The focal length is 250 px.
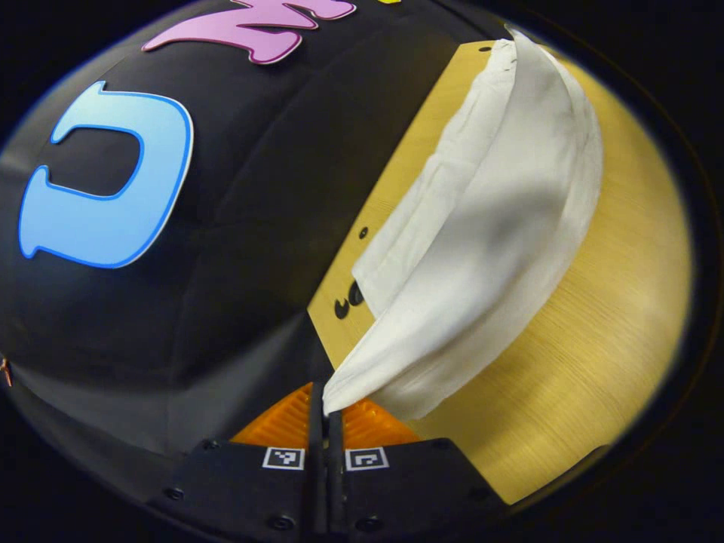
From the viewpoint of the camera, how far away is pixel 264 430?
0.07m

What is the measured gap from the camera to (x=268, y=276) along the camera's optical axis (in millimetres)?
424

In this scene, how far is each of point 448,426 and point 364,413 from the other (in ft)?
0.67

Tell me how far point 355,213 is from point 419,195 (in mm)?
159

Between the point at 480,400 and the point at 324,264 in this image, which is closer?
the point at 480,400

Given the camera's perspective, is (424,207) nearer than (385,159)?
Yes

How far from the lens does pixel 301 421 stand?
84 millimetres

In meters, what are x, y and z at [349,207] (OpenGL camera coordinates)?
(-0.023, 0.147, -0.469)

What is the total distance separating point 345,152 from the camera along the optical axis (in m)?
0.38

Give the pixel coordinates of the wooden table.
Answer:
(624,324)

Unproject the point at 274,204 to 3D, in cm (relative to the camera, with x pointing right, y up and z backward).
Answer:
(-13.9, 12.4, -35.7)

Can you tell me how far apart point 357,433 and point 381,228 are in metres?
0.39

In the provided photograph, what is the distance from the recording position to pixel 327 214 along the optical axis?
0.44 metres

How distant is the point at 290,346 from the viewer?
0.52 meters

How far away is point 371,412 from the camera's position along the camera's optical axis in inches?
3.70

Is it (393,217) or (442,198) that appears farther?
(393,217)

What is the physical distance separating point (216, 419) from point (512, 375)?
1.828 ft

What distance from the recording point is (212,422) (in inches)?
13.84
